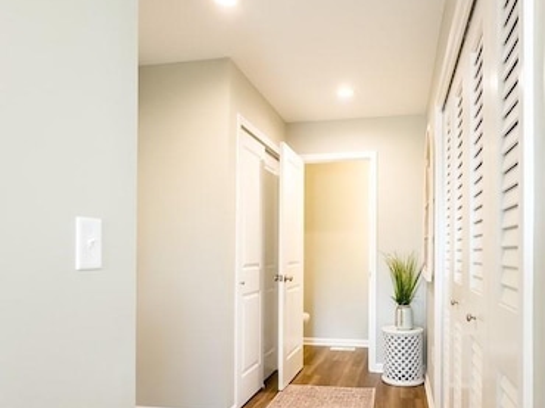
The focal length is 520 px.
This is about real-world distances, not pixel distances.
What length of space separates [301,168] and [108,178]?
367 centimetres

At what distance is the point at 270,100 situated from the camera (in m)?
4.48

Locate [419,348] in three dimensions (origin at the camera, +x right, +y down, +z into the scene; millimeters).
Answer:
(1209, 1206, 4383)

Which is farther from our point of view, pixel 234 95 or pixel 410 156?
pixel 410 156

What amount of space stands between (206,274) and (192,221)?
0.37 metres

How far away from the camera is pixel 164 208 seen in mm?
3488

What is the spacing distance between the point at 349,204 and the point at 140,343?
3.42 m

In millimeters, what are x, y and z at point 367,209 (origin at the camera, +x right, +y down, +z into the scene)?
(1089, 76, 6136)

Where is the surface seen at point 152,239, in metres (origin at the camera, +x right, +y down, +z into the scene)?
(-0.82, 0.24, 3.49)

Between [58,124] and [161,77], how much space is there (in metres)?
2.63

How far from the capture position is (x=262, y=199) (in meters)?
4.29

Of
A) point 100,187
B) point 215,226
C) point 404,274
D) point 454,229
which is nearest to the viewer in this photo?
point 100,187

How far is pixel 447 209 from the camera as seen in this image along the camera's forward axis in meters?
3.01

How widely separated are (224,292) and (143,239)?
26.6 inches

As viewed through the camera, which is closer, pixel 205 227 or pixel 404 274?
pixel 205 227

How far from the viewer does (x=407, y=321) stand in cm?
459

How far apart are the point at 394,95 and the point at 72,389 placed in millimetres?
3805

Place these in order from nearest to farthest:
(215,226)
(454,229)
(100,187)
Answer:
1. (100,187)
2. (454,229)
3. (215,226)

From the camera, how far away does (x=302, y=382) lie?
4337 mm

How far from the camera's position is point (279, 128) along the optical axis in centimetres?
495

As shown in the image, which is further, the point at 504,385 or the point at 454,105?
the point at 454,105

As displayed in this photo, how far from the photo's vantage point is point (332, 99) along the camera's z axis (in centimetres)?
446

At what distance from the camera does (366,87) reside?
163 inches
